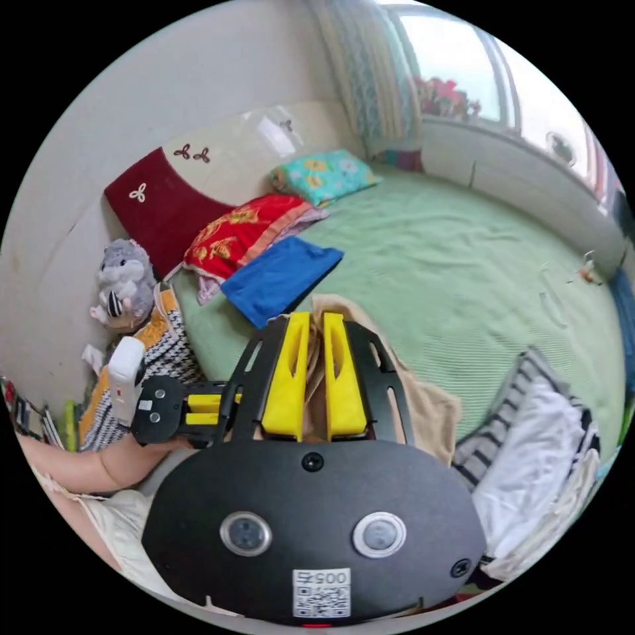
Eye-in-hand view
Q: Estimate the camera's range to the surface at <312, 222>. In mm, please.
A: Approximately 618 millimetres
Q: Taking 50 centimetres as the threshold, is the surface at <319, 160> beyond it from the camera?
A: Yes
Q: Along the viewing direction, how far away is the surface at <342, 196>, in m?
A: Approximately 0.703 metres
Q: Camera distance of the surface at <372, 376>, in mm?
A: Approximately 76 millimetres
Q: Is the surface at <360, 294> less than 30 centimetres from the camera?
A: No
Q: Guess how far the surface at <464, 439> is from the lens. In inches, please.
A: Approximately 7.2 inches
